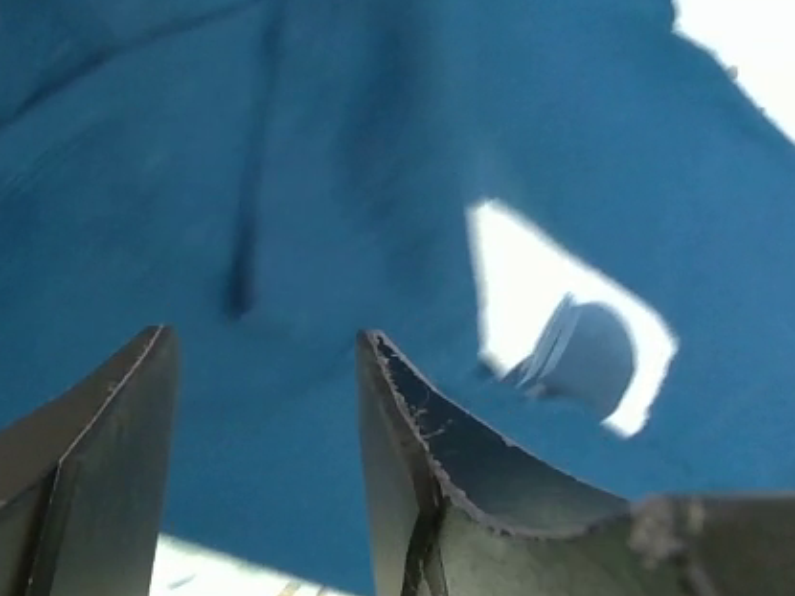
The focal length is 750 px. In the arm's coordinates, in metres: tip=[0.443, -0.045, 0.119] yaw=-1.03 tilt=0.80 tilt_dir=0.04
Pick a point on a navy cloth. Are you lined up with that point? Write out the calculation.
Navy cloth: pixel (307, 4)
Where the gripper would land if it went straight down: (135, 252)
Gap right in the picture: about 0.061 m
Gap up in the picture: about 0.080 m
Picture right, in the arm's axes = (cos(yaw), sin(yaw)) = (cos(-1.03), sin(-1.03)) = (0.515, -0.857)
Picture up, in the arm's axes = (-sin(yaw), cos(yaw)) = (0.857, 0.515)
Move = gap right * picture right + gap up * picture up = 0.061 * (0.515, -0.857) + 0.080 * (0.857, 0.515) = (0.100, -0.011) m
New position = tip + move = (0.443, -0.045) + (0.100, -0.011) = (0.543, -0.056) m
Length of the move = sqrt(0.100^2 + (-0.011)^2) = 0.101 m
Lined up (within 0.02 m)? 0.101 >= 0.02, so no
